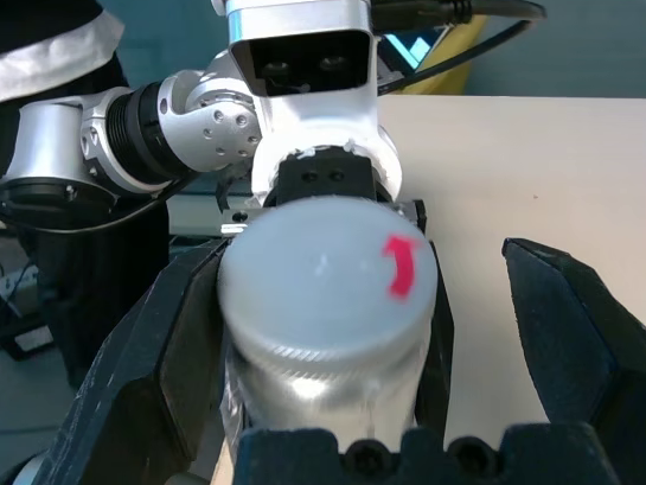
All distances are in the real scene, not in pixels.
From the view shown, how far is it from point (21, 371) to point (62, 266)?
2.075ft

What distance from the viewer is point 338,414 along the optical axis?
100mm

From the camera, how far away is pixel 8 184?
0.272 m

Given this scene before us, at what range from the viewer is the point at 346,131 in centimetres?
18.4

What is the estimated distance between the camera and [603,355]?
0.078 metres

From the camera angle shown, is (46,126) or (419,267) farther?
(46,126)

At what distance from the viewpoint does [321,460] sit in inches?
2.33

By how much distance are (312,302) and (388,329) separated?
0.053 ft

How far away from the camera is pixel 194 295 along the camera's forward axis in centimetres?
9.6

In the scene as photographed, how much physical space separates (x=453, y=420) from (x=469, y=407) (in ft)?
0.048

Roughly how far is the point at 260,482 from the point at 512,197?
0.424 meters

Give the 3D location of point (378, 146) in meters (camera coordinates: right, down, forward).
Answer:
(0.023, -0.039, 0.187)

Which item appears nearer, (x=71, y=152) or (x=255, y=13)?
(x=255, y=13)

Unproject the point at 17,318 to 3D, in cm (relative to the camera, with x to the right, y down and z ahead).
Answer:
(-75.8, 18.8, 115.9)

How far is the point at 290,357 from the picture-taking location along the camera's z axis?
0.297 feet

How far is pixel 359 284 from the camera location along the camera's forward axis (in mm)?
98

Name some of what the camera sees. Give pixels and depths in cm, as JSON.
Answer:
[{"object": "cap", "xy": [326, 269], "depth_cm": 10.1}]

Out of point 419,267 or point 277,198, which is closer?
point 419,267
